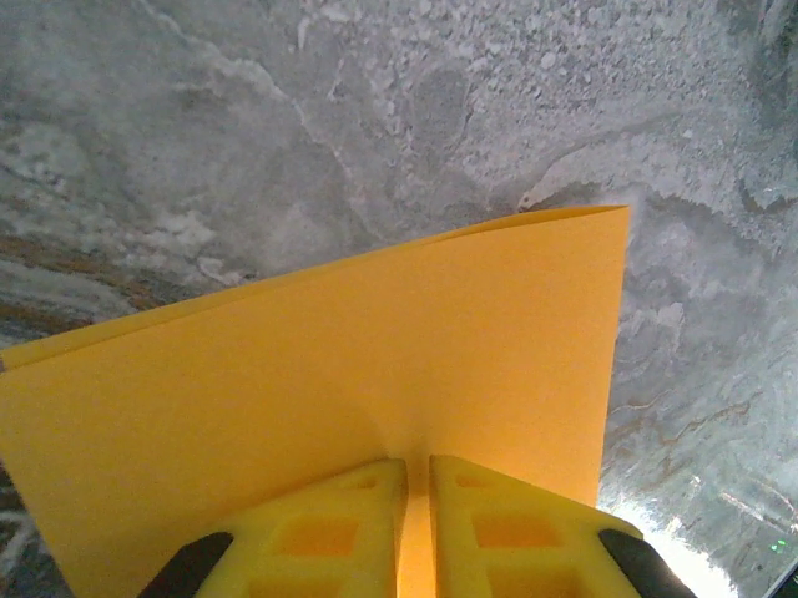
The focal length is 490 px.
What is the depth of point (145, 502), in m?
0.07
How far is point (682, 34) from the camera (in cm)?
9.8
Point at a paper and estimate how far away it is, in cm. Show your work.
Position in the image: (461, 343)
Edge pixels: (8, 468), (612, 348)
Span in pixels = sqrt((612 - 8)^2 + (468 - 348)^2) = 616 px
Real span ≈ 11.0 cm
Depth = focal length * real span / span in pixels = 490 * 11.0 / 616 = 8.8 cm
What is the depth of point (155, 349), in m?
0.06
